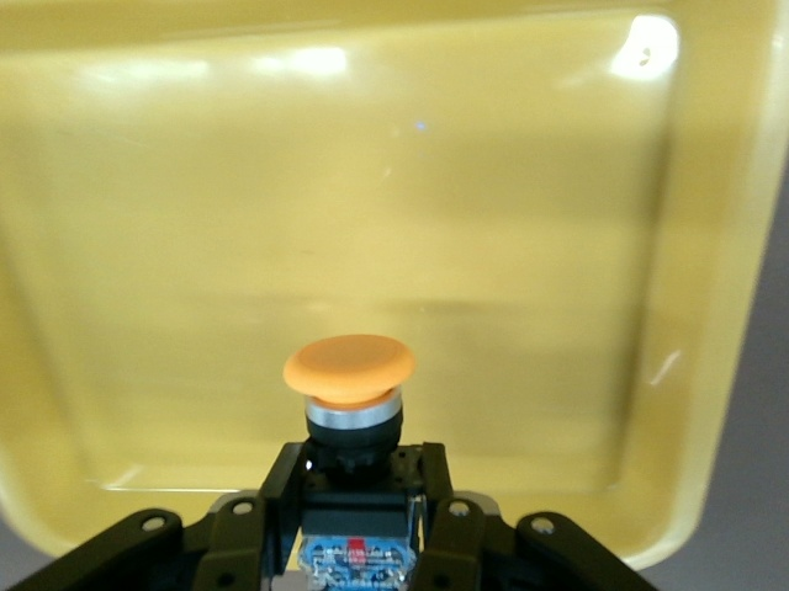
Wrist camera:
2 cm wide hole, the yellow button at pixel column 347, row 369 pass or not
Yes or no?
No
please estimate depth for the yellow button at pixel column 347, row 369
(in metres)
Approximately 0.141 m
